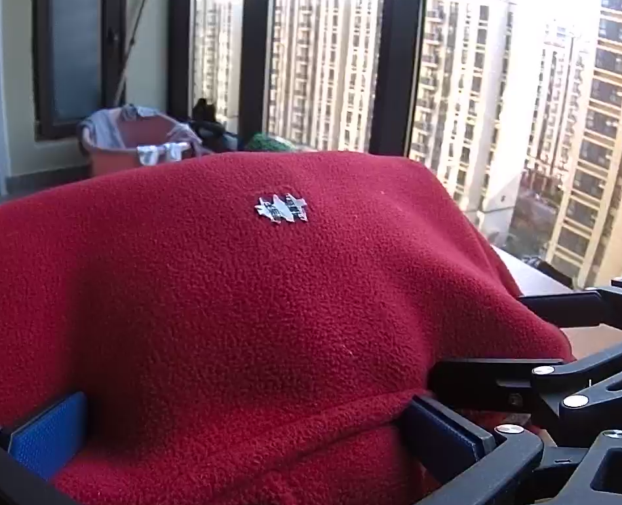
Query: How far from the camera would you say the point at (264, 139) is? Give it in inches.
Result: 66.8 in
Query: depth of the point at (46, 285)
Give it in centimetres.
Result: 14.0 cm
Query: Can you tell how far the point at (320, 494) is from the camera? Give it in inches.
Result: 4.5 in
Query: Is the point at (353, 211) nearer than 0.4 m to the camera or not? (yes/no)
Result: Yes
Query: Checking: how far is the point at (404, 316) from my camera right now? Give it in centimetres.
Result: 17.1 cm
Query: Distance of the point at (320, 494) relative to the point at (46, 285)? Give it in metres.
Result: 0.105 m
